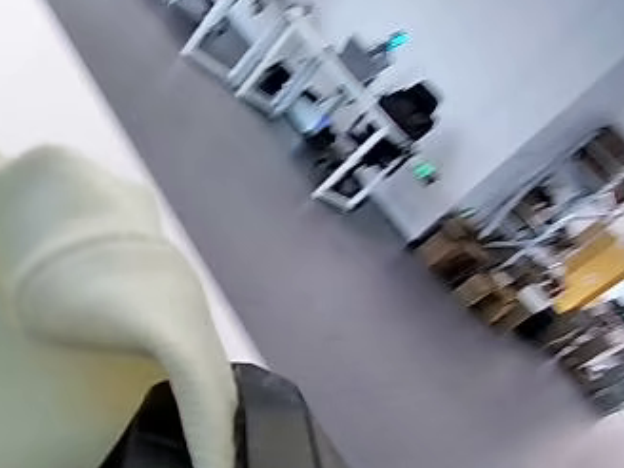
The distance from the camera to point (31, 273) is 6.6 cm.
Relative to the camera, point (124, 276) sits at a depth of 7.0 cm.
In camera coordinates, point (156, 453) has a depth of 6.1 cm.
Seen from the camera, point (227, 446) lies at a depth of 6.4 cm.
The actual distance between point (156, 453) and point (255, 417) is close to 1.3 cm.
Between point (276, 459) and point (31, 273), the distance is 3.7 cm.
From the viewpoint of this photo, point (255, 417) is 6.6 cm away.
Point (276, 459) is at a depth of 6.2 cm.
